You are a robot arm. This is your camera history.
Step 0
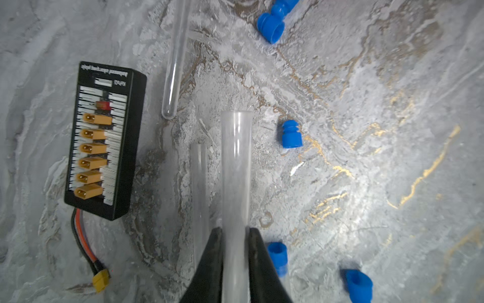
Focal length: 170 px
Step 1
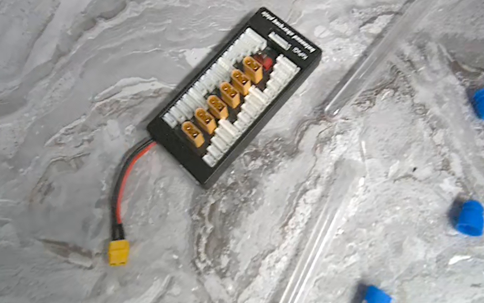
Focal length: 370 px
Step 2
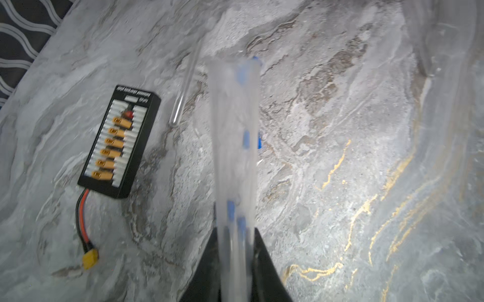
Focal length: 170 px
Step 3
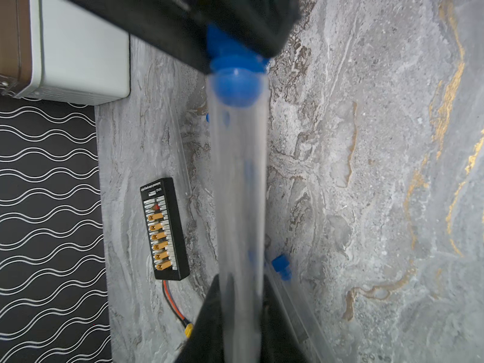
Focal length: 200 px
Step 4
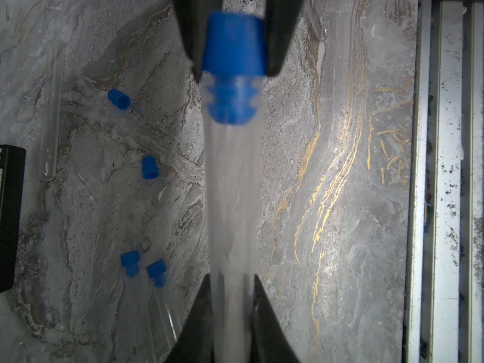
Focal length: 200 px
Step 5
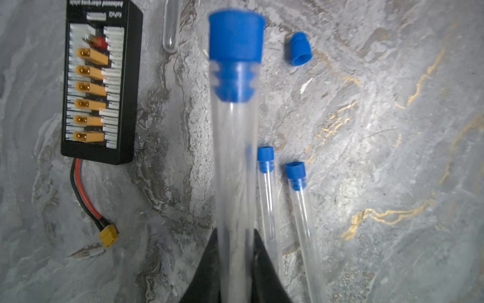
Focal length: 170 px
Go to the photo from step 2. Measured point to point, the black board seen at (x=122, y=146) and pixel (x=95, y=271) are 15 centimeters apart.
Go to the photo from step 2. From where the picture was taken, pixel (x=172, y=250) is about 21 centimeters away.
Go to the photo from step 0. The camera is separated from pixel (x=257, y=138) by 15 centimeters.
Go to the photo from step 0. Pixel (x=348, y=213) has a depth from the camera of 14 centimeters.
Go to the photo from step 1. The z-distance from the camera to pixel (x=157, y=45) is 34 centimeters.
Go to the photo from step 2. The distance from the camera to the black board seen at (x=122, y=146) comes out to 23 centimeters.
